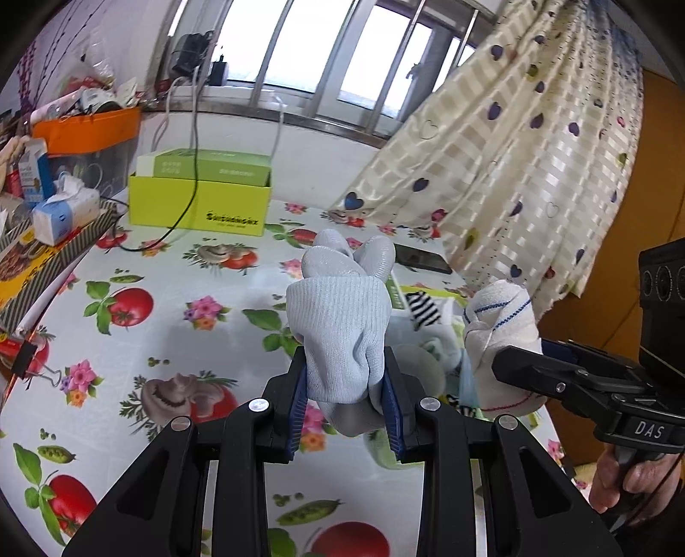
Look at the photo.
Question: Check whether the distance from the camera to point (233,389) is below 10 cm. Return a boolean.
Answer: false

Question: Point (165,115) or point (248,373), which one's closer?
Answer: In the comparison between point (248,373) and point (165,115), the closer to the camera is point (248,373).

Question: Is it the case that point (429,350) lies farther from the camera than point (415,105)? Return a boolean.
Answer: false

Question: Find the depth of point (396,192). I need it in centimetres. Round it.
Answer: Point (396,192) lies at roughly 60 cm from the camera.

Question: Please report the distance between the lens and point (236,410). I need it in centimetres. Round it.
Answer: From the lens, point (236,410) is about 7 cm away.

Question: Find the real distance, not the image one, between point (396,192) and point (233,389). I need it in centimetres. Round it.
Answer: From point (396,192) to point (233,389) it is 55 cm.

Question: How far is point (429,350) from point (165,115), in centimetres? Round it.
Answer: Measured point to point, point (429,350) and point (165,115) are 71 cm apart.

